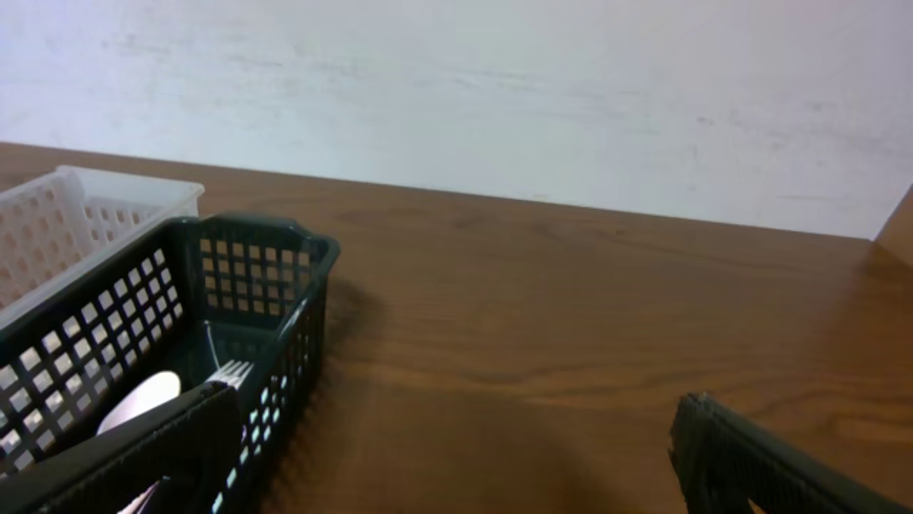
How long is a straight line from the fingertips to the black basket seen at (204,299) in millimetres? Roughly is fine.

Straight-line range from the fingertips to the black basket seen at (204,299): 302 millimetres.

